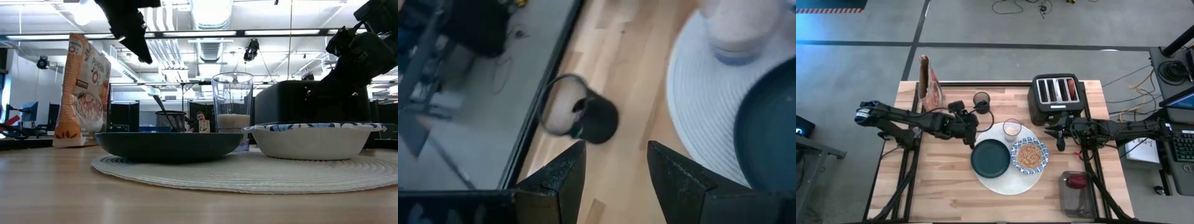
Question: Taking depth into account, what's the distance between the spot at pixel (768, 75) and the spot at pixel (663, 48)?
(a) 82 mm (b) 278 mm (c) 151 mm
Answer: c

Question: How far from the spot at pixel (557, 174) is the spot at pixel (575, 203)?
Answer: 20 mm

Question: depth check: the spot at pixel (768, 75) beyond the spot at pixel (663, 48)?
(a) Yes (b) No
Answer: b

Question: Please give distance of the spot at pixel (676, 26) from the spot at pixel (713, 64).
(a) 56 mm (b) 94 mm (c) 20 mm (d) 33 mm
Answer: b

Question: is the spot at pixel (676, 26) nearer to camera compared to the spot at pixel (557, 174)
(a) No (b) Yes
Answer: a

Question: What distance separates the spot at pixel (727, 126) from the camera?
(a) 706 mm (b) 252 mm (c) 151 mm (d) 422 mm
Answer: b

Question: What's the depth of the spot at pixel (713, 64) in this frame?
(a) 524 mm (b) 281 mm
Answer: b

